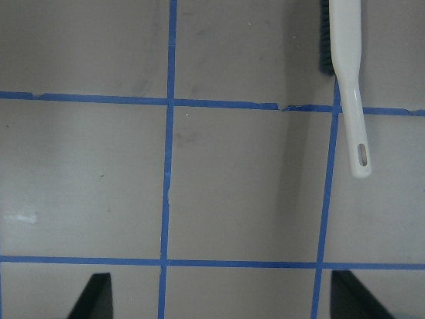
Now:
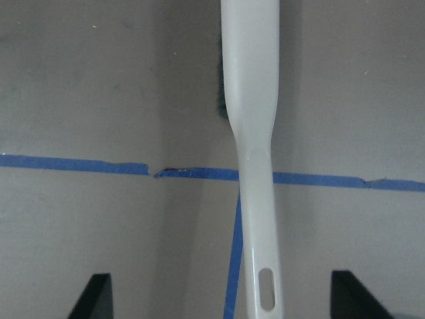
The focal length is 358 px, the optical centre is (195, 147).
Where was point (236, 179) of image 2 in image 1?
[330, 111]
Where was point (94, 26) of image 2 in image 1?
[249, 24]
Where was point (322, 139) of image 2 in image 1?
[381, 84]
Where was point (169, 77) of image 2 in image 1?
[290, 50]
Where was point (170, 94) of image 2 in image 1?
[291, 61]
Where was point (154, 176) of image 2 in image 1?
[282, 110]
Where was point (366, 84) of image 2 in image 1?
[406, 50]
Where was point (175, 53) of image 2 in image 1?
[294, 36]
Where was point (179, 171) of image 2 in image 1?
[296, 107]
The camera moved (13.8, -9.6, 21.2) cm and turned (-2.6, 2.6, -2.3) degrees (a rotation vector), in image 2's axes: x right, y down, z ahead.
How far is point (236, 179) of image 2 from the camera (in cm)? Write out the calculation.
Same point in image 1: (330, 111)
Lens distortion: small
With the camera's turn undone = (330, 111) rotated by (2.6, -2.6, 2.3) degrees = (314, 100)
Disparity in y = 100 - 179 = -79 px
Pixels from centre = 100 - 147 = -47 px
Depth = (focal length * move down - pixels from centre * move ahead) / disparity = (358 * (-9.6) - (-47) * 21.2) / (-79) = (-3436.8 - (-996.4)) / (-79) = -2440.4 / (-79) = 30.9 cm
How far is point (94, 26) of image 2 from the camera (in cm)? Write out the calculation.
Same point in image 1: (249, 24)
Lens distortion: small
With the camera's turn undone = (249, 24) rotated by (2.6, -2.6, 2.3) degrees = (239, 8)
Disparity in x = 239 - 94 = 145 px
Pixels from centre = 239 - 195 = 44 px
Depth = (focal length * move right - pixels from centre * move ahead) / disparity = (358 * 13.8 - 44 * 21.2) / 145 = (4940.4 - 932.8) / 145 = 4007.6 / 145 = 27.6 cm
